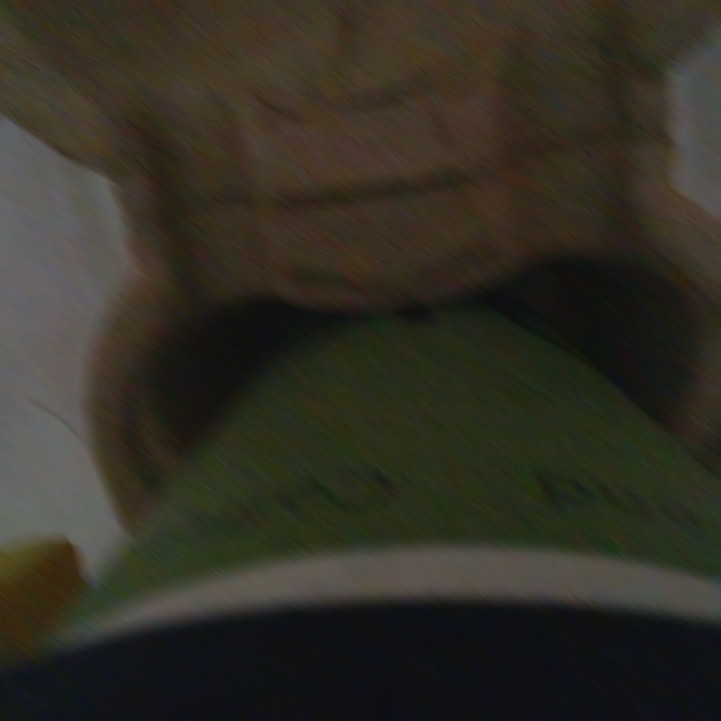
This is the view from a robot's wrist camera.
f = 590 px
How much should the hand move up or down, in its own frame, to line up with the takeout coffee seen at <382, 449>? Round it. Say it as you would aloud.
four centimetres up
